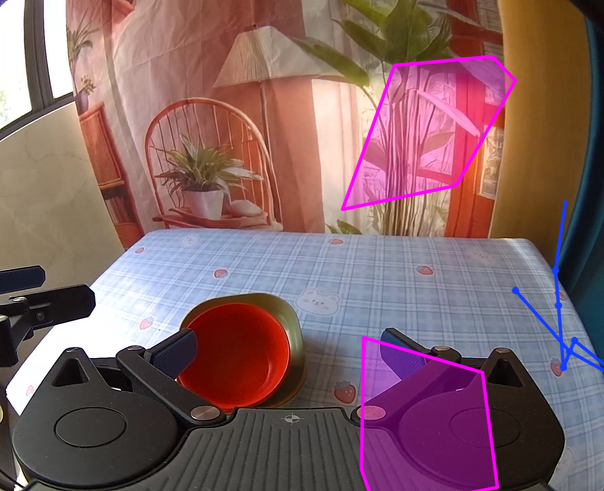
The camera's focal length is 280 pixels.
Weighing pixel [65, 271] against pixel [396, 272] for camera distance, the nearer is pixel [396, 272].
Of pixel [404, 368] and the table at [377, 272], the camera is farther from the table at [377, 272].
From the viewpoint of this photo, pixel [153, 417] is 51 millimeters away.
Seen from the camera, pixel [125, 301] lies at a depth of 469 millimeters.
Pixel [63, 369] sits 63 millimeters from the camera.
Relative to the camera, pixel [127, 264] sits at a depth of 574 millimeters.
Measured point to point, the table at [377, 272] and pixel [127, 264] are 535 millimeters apart.
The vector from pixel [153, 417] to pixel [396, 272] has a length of 444 millimeters.
